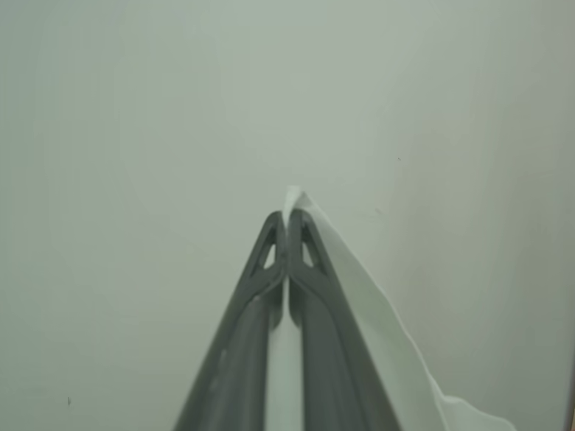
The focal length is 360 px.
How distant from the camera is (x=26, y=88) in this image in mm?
390

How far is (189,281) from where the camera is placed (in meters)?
0.487

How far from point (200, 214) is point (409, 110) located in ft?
1.470

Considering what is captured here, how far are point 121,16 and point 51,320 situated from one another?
1.257 ft

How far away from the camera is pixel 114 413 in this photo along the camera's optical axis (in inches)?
16.90

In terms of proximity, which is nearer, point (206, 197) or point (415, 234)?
point (206, 197)

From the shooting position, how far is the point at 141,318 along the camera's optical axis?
45.2 centimetres

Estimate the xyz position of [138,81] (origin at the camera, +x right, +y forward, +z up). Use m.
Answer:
(-0.194, 0.454, 0.175)

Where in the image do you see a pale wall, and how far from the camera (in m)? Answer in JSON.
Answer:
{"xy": [103, 116], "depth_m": 0.434}

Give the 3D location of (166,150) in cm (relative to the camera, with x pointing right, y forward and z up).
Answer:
(-16.2, 47.5, 8.7)

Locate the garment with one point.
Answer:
[397,358]

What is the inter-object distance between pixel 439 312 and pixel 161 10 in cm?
74.4

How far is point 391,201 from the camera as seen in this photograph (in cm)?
66.4

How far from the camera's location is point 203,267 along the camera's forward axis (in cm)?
49.9

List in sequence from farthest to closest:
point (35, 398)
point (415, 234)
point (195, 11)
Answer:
point (415, 234) → point (195, 11) → point (35, 398)

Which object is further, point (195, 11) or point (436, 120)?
point (436, 120)

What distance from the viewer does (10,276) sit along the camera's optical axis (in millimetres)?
378

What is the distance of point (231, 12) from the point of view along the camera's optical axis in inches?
19.95

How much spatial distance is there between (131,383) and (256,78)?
1.490 feet
